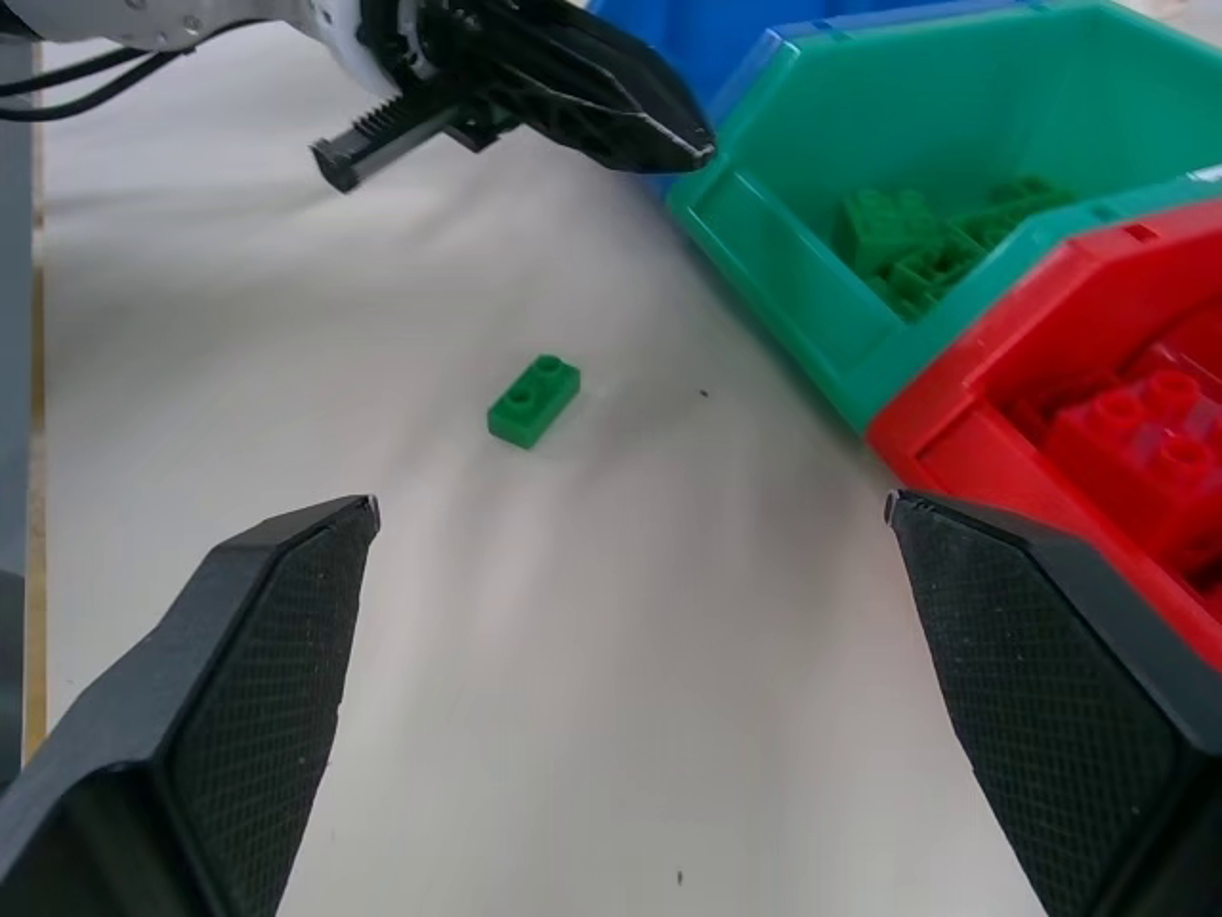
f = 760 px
How much is the width of the green block?
roughly 1.8cm
Guess how far the green block is from the lens.
roughly 23.4cm
What size is the green block along its longest edge?
roughly 3.2cm
